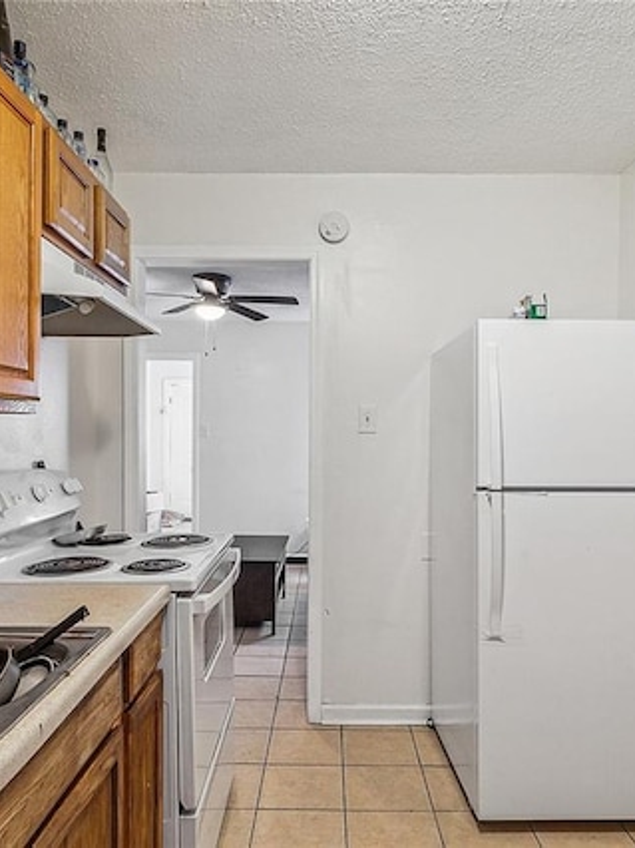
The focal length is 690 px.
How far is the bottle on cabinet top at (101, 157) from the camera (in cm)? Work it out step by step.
Edges: (98, 127), (107, 187)
Actual size ≈ 24.1 cm
Apparent size = √((107 - 98)² + (187 - 127)²) = 61 px
Depth = focal length × actual size / apparent size = 690 × 24.1 / 61 = 272.6 cm
